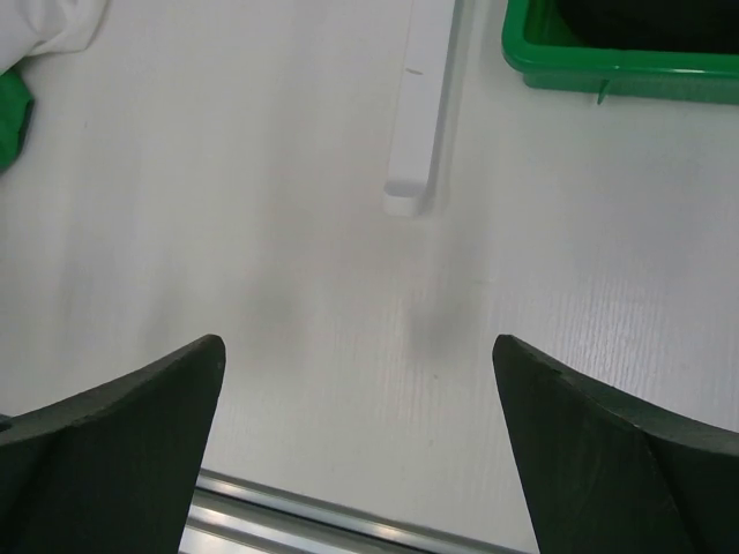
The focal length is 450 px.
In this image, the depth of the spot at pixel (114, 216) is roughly 390 mm.
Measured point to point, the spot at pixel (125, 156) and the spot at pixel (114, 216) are 53 mm apart.
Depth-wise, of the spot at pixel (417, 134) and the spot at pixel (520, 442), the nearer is the spot at pixel (520, 442).
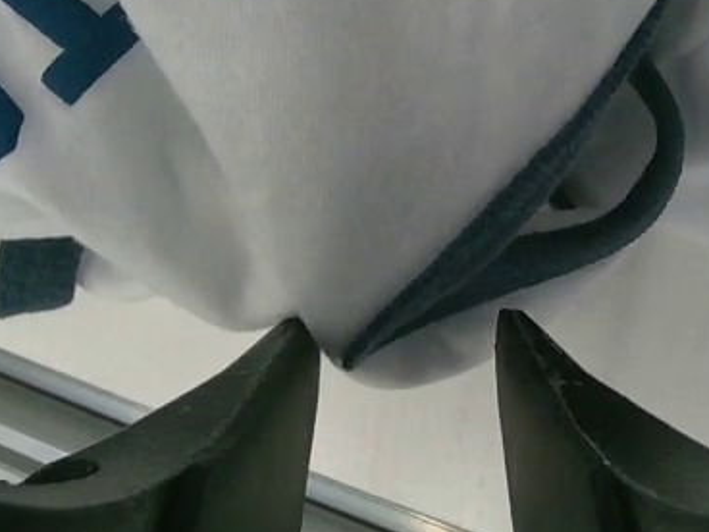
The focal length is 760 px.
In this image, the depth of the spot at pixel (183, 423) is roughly 93 mm.
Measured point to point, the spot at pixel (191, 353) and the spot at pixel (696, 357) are 147 mm apart.
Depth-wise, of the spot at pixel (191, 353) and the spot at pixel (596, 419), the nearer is the spot at pixel (596, 419).
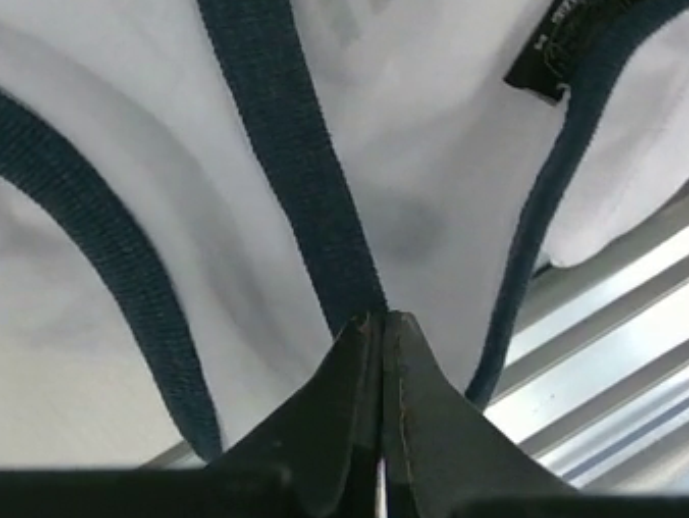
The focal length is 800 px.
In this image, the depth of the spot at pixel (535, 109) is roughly 210 mm.
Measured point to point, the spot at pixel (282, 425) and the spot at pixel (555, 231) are 151 mm apart.
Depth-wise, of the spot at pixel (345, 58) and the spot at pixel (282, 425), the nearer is the spot at pixel (282, 425).
